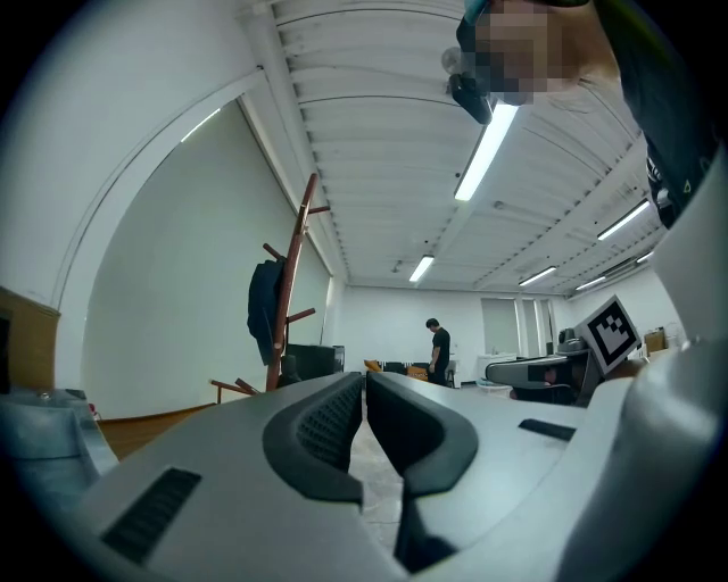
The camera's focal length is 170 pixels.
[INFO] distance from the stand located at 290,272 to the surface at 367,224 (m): 2.46
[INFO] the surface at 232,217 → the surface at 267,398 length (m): 1.42
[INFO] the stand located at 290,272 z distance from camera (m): 0.49
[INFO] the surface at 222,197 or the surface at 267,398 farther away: surface at 222,197
